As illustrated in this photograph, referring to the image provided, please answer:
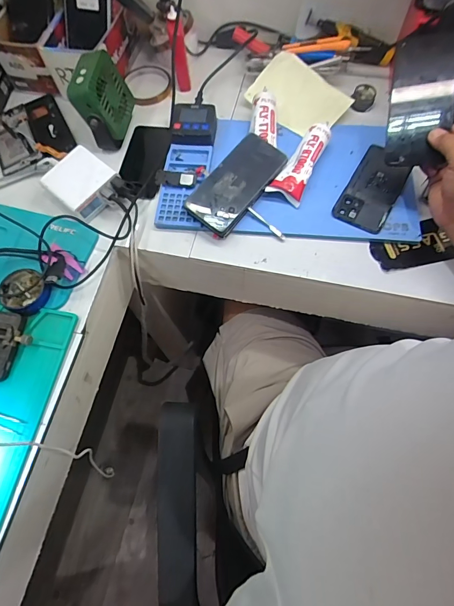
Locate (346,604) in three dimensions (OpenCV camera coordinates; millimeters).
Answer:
(51, 129, 157)

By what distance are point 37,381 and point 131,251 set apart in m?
0.218

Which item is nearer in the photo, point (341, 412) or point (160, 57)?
point (341, 412)

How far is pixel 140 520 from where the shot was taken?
1068 millimetres

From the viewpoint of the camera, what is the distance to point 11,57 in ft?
2.033

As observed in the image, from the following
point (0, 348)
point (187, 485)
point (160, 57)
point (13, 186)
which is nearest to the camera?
point (0, 348)

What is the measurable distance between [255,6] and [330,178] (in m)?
0.409

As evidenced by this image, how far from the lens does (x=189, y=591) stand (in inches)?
17.65

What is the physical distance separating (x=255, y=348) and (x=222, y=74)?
48.1 centimetres

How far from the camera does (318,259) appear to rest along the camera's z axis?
20.37 inches

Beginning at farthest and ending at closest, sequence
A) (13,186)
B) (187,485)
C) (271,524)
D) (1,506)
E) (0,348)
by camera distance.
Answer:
(13,186), (187,485), (0,348), (1,506), (271,524)

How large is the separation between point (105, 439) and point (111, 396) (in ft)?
0.455

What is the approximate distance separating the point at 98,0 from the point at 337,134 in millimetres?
442

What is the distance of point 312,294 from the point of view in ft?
1.755

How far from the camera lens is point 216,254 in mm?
521

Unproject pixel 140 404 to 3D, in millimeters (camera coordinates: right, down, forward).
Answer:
(-282, 333, 1196)

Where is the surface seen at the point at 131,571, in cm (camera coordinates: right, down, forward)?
(-26.4, 74.6, 101.5)

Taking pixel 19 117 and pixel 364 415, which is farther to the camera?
pixel 19 117

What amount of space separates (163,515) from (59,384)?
221 mm

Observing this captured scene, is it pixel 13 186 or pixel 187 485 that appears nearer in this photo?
pixel 187 485

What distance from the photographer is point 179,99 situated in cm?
66.4

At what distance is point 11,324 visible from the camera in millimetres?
466

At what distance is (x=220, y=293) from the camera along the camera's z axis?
608 millimetres
